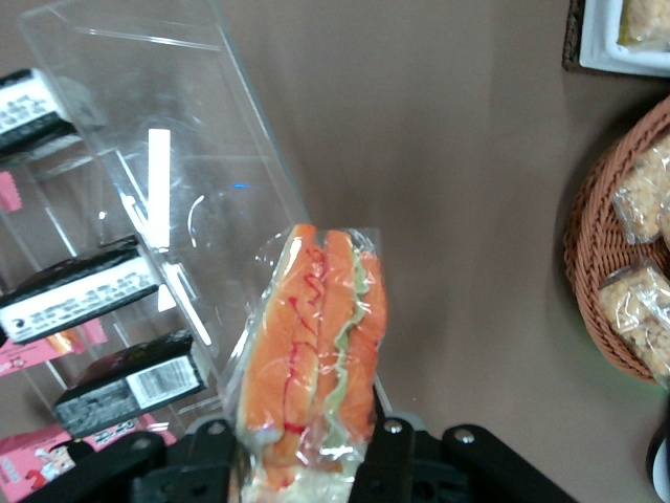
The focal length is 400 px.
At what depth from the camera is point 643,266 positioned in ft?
1.236

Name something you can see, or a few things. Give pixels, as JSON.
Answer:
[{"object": "clear-wrapped wedge sandwich", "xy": [313, 357]}]

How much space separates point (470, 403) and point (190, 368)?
0.316m

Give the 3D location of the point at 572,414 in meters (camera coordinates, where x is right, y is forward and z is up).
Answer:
(0.261, 0.449, -0.182)

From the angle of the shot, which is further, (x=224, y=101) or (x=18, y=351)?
(x=224, y=101)

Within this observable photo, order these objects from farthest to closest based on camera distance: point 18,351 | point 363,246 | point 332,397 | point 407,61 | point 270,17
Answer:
1. point 407,61
2. point 270,17
3. point 18,351
4. point 363,246
5. point 332,397

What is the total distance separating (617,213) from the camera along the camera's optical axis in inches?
14.37

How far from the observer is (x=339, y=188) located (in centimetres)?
35.1

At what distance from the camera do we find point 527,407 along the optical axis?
1.428 feet

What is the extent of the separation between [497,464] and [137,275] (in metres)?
0.178

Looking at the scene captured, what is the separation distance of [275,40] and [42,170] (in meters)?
0.206

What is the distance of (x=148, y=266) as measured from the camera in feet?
0.658

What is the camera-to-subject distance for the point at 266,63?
0.321 m

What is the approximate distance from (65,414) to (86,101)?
0.160 m

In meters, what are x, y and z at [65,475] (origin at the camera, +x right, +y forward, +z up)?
(-0.062, 0.090, -0.050)

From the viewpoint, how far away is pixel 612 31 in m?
0.317

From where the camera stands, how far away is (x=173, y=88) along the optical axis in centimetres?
30.9

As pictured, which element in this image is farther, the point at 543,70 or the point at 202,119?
the point at 543,70
